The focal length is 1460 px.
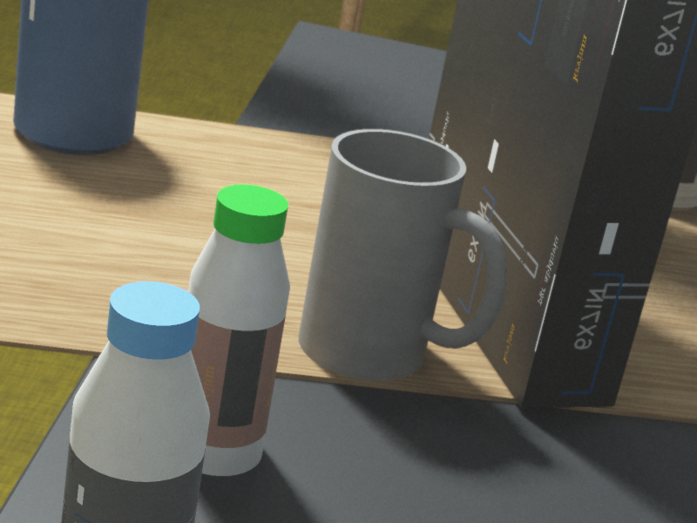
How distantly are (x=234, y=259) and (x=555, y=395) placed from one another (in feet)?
0.70

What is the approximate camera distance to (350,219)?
2.308 ft

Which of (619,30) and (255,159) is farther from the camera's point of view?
(255,159)

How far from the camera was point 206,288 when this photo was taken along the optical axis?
611 millimetres

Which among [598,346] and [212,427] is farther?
[598,346]

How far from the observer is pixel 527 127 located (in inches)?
28.87

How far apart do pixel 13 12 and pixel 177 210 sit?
7.967 ft

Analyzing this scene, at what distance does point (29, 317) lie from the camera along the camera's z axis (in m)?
0.73

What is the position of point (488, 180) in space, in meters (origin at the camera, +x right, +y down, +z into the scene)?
(0.074, -0.043, 0.777)

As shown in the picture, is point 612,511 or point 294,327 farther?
point 294,327

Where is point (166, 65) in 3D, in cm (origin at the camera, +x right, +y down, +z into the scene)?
(-37.7, -40.6, 303.0)

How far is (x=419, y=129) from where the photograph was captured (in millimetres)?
1072

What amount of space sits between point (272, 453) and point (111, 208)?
0.819ft

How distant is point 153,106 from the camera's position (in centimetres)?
281.5

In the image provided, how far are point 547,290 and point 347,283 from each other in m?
0.10

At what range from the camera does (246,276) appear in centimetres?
60.7

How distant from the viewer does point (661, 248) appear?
3.099 ft
